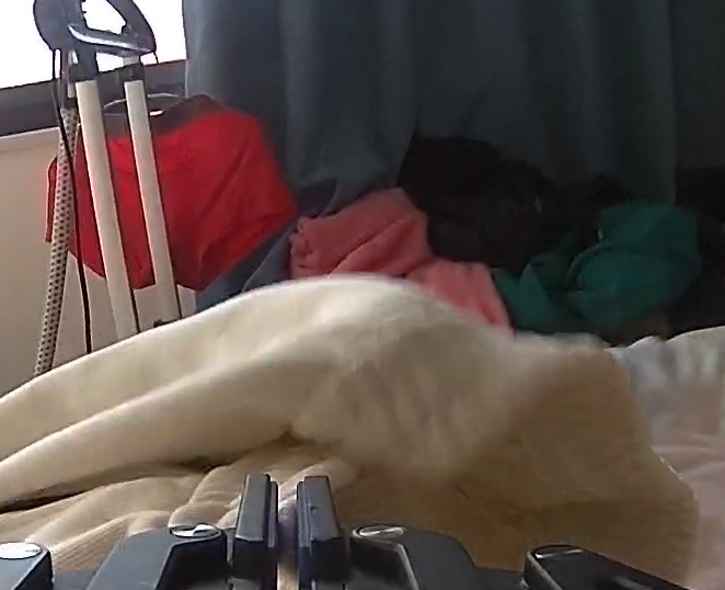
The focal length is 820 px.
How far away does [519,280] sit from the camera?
123.5 cm

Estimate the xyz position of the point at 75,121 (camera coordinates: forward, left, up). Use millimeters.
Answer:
(1050, 388, 238)

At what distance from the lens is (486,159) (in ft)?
4.808

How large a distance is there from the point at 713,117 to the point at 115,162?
1261 millimetres

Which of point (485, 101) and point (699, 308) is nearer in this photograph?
point (699, 308)

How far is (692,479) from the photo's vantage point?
0.462m

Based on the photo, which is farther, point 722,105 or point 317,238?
point 722,105

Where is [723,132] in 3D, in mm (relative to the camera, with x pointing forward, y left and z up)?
(1683, -811, 359)

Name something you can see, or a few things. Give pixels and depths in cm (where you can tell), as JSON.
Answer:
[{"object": "garment steamer stand", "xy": [103, 149], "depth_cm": 100.2}, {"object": "cream knitted garment", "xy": [279, 379]}]

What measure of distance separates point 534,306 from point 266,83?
63.8 centimetres

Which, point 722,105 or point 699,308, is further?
point 722,105

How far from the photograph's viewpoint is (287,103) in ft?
4.786

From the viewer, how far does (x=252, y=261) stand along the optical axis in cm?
136.4

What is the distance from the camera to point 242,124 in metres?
1.216

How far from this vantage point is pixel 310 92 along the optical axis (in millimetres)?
1448

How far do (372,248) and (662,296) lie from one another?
466 millimetres

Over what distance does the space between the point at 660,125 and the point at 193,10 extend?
0.961 m

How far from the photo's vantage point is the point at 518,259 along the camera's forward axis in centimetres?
127.9
